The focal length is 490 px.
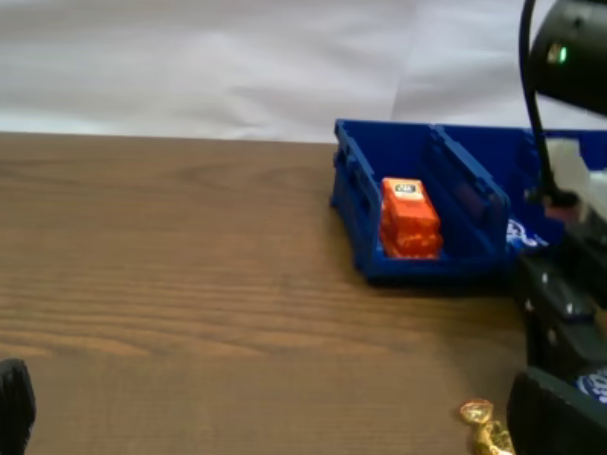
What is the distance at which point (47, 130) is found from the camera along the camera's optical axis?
57.8 centimetres

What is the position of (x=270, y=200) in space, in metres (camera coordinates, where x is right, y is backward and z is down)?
(-0.035, -0.502, -0.028)

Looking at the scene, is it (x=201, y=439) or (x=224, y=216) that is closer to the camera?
(x=201, y=439)

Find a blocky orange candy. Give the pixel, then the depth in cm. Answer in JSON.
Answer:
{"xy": [411, 222], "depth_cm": 41.5}

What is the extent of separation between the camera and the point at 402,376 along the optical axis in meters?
0.329

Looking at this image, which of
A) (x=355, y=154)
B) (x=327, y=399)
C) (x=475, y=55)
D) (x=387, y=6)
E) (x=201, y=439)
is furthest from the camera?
(x=475, y=55)

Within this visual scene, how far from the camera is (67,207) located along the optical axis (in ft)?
1.460

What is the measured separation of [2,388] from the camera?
0.284 feet

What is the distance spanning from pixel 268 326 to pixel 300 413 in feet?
0.238

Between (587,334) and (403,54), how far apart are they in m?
0.418

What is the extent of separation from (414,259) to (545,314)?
12.0cm

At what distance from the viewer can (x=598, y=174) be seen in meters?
0.313

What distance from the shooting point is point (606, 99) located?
0.233 m

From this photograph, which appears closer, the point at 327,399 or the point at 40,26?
the point at 327,399

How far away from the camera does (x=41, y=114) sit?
0.565 m

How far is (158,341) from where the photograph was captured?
32.6 cm

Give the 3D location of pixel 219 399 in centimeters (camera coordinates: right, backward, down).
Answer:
(-5.1, -29.5, 10.3)

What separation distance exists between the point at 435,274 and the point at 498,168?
0.198 meters
